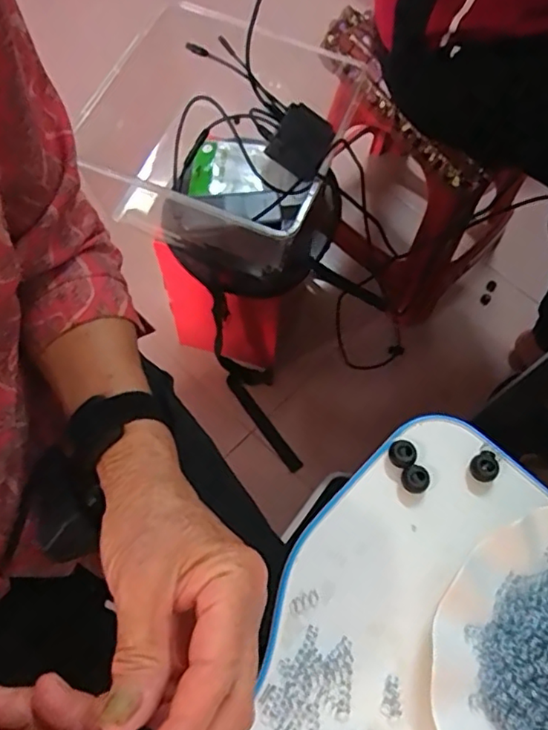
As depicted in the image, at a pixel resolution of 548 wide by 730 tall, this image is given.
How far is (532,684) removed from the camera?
0.313 m

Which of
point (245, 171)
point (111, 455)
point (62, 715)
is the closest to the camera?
point (62, 715)

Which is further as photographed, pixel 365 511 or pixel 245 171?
pixel 245 171

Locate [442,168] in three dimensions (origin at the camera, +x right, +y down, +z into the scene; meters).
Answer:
(0.233, -0.273, 0.803)

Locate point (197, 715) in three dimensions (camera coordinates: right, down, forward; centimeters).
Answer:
(-2.9, 13.4, 22.1)

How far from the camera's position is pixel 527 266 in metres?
1.181

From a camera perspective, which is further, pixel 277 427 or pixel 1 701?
pixel 277 427

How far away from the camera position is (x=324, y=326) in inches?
47.08

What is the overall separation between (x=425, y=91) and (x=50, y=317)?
1.978 feet

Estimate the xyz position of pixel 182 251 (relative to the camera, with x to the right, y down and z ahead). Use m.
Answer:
(-0.129, -0.160, 0.818)

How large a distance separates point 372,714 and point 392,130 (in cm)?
74.5

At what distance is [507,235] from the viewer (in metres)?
1.199

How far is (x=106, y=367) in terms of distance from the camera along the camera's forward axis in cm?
34.4

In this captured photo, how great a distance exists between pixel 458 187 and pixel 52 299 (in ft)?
2.047

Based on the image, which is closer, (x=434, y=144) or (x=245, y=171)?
(x=434, y=144)

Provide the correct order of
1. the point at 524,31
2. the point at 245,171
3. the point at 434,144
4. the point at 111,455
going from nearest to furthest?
the point at 111,455
the point at 524,31
the point at 434,144
the point at 245,171

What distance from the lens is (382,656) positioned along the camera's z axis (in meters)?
0.334

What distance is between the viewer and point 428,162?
0.817 metres

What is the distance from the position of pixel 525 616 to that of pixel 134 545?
22.7 centimetres

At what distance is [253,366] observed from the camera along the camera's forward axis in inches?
42.60

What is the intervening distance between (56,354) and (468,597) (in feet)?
0.941

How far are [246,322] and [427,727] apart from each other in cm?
71.9

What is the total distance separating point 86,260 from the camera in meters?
0.383
